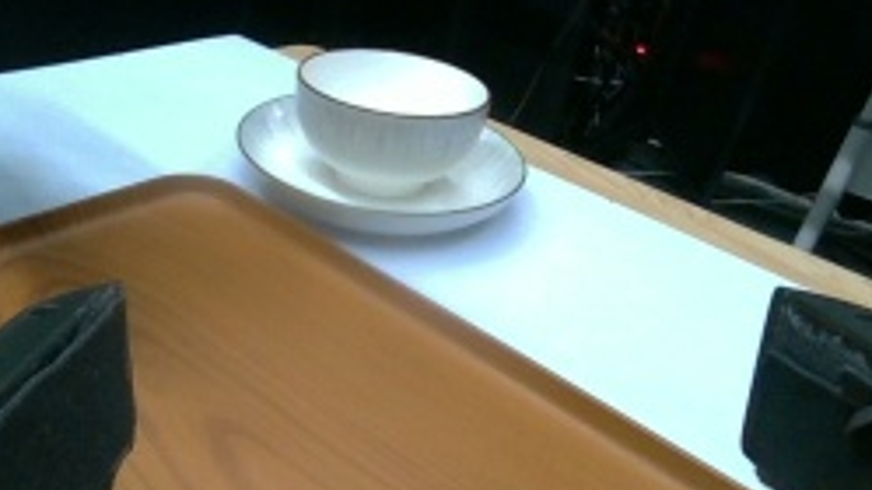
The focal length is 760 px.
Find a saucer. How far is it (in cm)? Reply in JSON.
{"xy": [464, 194], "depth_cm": 45.8}
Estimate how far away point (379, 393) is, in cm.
32.1
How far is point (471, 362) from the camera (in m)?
0.345
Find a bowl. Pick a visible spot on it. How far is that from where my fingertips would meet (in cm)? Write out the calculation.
Where the fingertips would meet: pixel (422, 348), depth ~ 11.2 cm
Bowl: pixel (404, 141), depth ~ 40.9 cm
Forward = object depth - fingertip depth = 40.9 - 11.2 = 29.7 cm
Right of the fingertips ~ 1.4 cm
Down from the fingertips ~ -8.9 cm
Straight-line distance = sqrt(forward**2 + right**2 + down**2) = sqrt(29.7**2 + 1.4**2 + (-8.9)**2) = 31.0 cm
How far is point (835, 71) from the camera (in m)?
1.631
